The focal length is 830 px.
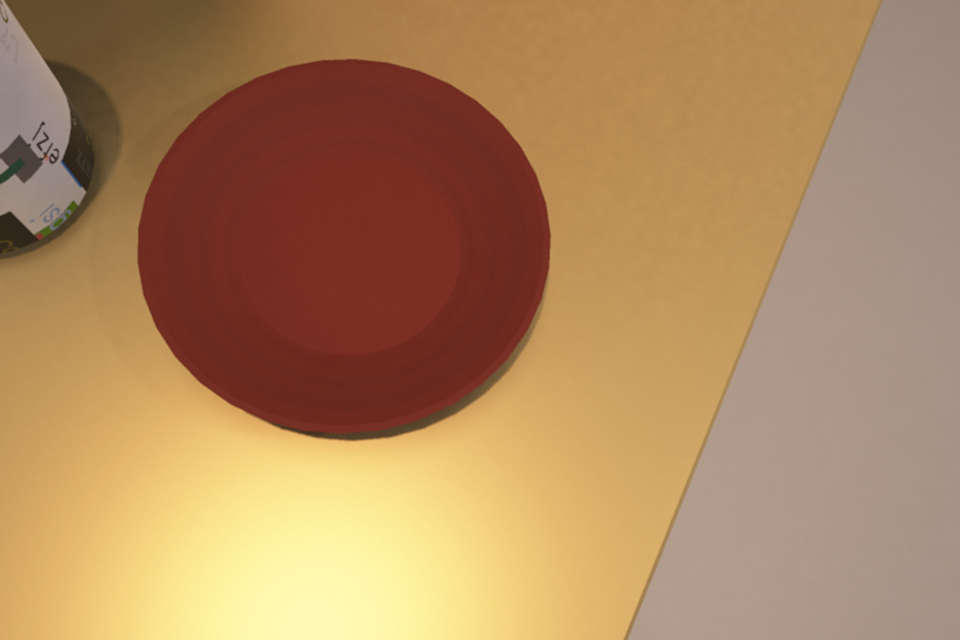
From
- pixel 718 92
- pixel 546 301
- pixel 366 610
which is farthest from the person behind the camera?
pixel 718 92

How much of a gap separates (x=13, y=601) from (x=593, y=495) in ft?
0.721

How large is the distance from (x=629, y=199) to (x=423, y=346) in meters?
0.118

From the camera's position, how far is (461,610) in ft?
1.036

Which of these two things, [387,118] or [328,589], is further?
[387,118]

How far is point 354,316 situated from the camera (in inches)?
13.62

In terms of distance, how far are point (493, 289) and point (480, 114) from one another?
78mm

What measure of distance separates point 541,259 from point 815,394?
1132mm

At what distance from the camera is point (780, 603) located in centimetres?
122.9

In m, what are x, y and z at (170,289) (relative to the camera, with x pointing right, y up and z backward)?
(-0.121, 0.012, -0.328)

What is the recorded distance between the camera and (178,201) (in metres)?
0.341

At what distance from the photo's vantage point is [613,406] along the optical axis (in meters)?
0.347

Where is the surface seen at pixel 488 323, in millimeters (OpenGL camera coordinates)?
(3, -1, -338)

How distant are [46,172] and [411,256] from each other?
0.475ft

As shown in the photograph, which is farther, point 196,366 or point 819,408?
point 819,408

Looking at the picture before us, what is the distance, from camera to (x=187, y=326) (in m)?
0.324

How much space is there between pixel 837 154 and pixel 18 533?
4.852 ft

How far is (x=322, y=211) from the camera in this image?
360 mm

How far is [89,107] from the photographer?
0.372 meters

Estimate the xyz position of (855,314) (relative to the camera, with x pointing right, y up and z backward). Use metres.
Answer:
(0.626, 0.009, -1.391)

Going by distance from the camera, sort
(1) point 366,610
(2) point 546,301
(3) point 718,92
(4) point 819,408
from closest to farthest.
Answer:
(1) point 366,610 → (2) point 546,301 → (3) point 718,92 → (4) point 819,408

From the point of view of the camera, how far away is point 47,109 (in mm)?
310
